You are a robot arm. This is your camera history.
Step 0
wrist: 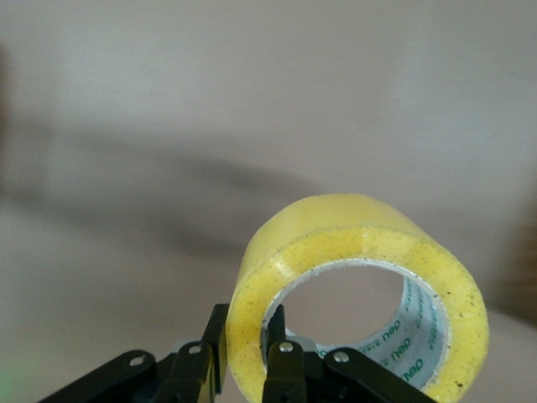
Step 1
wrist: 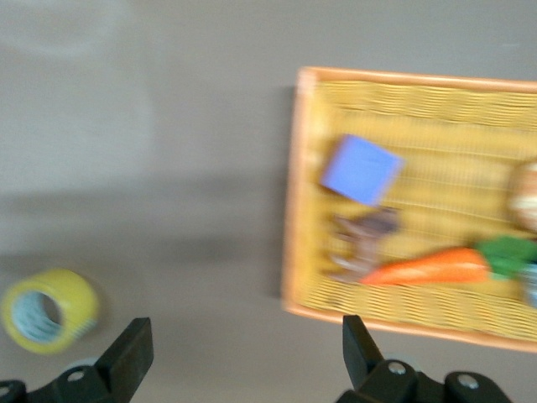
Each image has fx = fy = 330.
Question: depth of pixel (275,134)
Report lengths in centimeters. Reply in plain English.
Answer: Roughly 42.7 cm from the viewpoint.

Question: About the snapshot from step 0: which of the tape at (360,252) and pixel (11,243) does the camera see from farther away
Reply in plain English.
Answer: Pixel (11,243), it's more distant.

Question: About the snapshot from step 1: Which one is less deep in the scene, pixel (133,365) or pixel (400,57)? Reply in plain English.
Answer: Pixel (133,365) is nearer the lens.

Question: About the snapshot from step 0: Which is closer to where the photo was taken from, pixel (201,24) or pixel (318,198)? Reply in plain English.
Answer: pixel (318,198)

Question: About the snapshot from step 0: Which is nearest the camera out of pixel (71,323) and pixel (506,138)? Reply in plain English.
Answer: Pixel (506,138) is closer.

